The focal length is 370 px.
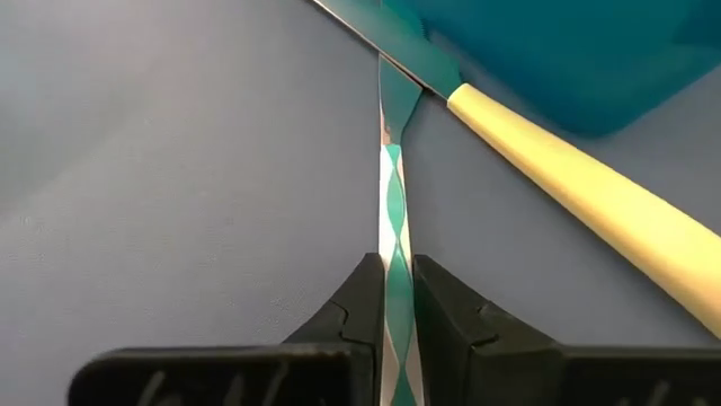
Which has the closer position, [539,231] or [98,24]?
[539,231]

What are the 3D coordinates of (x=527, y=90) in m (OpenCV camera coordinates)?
(0.053, -0.038, 0.118)

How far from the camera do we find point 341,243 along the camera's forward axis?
110 mm

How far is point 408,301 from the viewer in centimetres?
10.0

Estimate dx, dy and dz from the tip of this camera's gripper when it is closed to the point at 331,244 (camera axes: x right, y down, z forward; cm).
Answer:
(-2.0, -0.8, 0.0)

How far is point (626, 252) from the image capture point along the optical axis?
3.80 inches

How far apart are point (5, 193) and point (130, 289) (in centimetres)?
6.2

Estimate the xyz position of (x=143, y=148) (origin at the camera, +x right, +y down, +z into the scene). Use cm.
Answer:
(-7.7, -2.0, 12.6)

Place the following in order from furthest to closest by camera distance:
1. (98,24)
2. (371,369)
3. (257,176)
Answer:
(98,24)
(257,176)
(371,369)

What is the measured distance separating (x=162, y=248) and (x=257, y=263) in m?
0.031

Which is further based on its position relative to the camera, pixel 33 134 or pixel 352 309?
pixel 33 134

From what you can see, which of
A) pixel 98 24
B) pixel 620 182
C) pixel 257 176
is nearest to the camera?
pixel 620 182

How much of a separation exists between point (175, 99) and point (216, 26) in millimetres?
35

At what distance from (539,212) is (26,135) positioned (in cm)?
17.9

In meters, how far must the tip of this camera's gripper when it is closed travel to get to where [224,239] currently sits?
0.054

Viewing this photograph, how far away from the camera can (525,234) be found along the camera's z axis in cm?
10.5

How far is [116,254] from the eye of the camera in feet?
0.375

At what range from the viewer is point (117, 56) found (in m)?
0.141

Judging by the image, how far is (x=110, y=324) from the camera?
10.7 centimetres

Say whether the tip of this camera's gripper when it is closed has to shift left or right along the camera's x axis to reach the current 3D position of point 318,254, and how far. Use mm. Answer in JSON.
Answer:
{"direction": "left", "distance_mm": 24}

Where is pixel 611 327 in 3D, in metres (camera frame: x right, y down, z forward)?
(0.066, 0.032, 0.096)

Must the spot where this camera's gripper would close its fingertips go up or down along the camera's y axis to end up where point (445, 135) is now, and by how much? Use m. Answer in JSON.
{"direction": "up", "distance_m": 0.042}

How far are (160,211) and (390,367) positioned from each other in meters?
0.086

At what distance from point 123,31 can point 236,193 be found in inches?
3.57

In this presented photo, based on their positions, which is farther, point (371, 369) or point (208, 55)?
point (208, 55)

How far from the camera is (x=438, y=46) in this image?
12.9cm

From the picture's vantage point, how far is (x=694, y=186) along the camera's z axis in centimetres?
10.7
